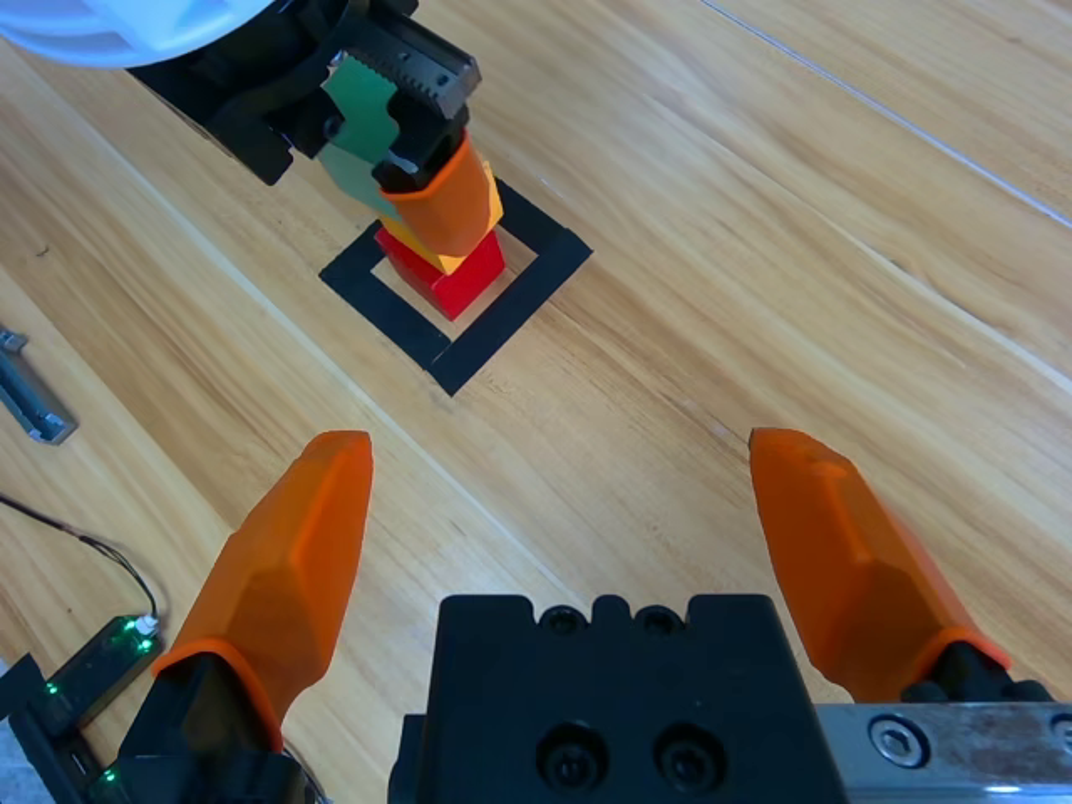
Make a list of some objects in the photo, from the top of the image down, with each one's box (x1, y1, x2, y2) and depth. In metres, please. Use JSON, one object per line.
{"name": "yellow block", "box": [380, 162, 502, 275], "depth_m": 0.283}
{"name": "black square tape outline", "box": [320, 179, 593, 395], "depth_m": 0.334}
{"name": "red block", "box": [375, 228, 504, 320], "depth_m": 0.312}
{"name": "gray metal part", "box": [0, 328, 77, 446], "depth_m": 0.328}
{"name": "gray metal part", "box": [816, 704, 1072, 804], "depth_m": 0.071}

